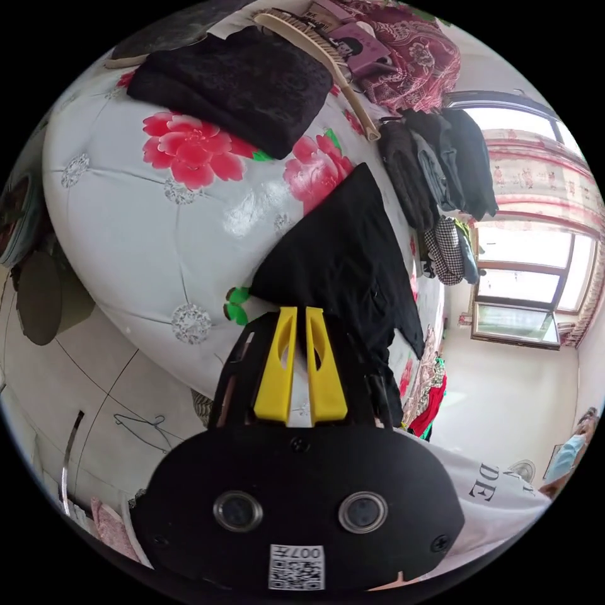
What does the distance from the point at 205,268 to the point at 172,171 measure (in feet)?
0.32

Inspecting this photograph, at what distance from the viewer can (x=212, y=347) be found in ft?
0.47

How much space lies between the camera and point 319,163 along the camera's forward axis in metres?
0.22

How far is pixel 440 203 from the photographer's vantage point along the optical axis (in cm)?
45.2

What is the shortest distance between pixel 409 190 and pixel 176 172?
62.4 centimetres

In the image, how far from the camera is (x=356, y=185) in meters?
0.28

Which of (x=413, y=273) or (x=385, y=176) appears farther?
(x=413, y=273)

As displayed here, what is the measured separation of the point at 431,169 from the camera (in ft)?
1.14

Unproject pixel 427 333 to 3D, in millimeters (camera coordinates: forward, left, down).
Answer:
(959, -786, 164)

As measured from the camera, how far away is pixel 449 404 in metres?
1.66

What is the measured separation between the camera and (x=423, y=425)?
2.897 feet

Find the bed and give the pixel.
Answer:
(145, 253)

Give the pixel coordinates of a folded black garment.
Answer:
(232, 81)

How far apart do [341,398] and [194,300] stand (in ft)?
0.43

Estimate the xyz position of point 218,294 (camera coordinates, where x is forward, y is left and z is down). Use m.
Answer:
(0.145, 0.075, -0.011)

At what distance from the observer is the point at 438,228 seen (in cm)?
53.9

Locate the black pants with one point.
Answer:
[353, 264]

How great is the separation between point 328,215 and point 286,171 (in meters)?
0.09

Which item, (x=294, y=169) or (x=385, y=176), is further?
(x=385, y=176)

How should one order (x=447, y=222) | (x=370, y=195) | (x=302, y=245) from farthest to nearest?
(x=447, y=222) → (x=370, y=195) → (x=302, y=245)
